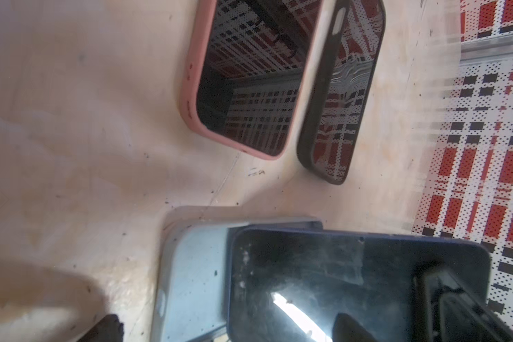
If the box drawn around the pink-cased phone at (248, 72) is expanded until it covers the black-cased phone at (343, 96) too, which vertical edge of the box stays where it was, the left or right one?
Left.
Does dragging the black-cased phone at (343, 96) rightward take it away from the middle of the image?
Yes.
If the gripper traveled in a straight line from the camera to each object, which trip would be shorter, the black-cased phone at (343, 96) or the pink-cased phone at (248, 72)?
The pink-cased phone.
